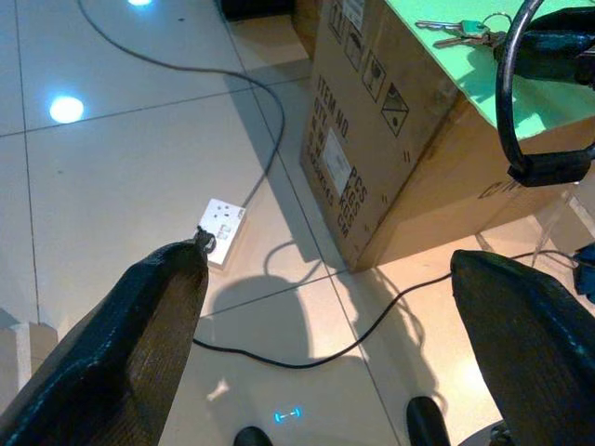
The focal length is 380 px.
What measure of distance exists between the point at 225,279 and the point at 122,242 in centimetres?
21.5

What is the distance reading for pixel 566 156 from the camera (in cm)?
15.0

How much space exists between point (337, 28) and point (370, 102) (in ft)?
0.41

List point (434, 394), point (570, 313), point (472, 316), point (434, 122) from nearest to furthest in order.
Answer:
point (570, 313) < point (472, 316) < point (434, 122) < point (434, 394)

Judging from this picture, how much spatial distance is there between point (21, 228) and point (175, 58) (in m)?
0.54

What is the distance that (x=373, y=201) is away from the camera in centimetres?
57.4

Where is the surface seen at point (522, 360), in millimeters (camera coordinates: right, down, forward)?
(42, 26, 72)

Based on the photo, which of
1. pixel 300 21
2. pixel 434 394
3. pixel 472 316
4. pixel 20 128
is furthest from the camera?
pixel 300 21

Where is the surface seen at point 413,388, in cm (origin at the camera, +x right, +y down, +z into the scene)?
(20.2, 30.0, 68.4)

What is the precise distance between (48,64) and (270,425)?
95.5cm

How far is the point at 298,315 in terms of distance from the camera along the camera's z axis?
0.71 metres

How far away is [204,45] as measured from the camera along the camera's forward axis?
99.1 cm

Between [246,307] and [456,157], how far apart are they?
453mm

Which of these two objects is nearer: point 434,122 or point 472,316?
point 472,316

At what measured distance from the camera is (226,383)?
2.114 ft

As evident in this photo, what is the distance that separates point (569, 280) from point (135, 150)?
1.00 meters

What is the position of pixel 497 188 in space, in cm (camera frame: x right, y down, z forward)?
(31.3, -5.7, 60.3)

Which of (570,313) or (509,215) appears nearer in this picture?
(570,313)

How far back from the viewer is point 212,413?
0.62 meters

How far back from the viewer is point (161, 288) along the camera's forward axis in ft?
0.24

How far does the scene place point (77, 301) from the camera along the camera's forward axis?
2.216ft

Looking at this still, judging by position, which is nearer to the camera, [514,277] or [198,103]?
[514,277]

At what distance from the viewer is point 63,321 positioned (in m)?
0.66
